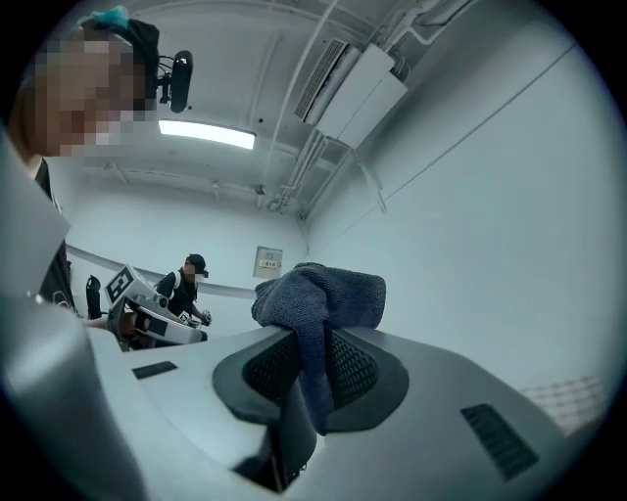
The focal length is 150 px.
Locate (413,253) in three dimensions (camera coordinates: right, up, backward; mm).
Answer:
(726, -40, -927)

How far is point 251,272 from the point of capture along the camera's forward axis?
2354 mm

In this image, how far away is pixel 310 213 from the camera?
2.943 metres

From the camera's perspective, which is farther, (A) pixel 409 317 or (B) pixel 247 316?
(B) pixel 247 316

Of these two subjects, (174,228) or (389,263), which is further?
(174,228)

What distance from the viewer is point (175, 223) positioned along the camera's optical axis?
202.9cm

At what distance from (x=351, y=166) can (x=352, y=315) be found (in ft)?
7.221

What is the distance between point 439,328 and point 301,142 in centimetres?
258.5

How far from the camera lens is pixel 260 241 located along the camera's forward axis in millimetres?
2588

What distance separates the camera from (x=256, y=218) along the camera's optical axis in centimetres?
269.6

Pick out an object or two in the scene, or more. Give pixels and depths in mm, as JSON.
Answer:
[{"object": "cloth", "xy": [318, 299], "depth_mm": 97}]

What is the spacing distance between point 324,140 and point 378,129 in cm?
69.0

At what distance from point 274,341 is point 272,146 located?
2.061 metres

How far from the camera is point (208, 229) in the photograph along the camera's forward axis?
225.6 centimetres

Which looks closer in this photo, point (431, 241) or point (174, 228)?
point (431, 241)

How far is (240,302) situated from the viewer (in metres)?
2.155

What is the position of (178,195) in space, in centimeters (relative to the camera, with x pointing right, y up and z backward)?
(-252.6, 101.4, -215.6)

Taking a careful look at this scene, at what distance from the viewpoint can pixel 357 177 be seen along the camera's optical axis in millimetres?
1722
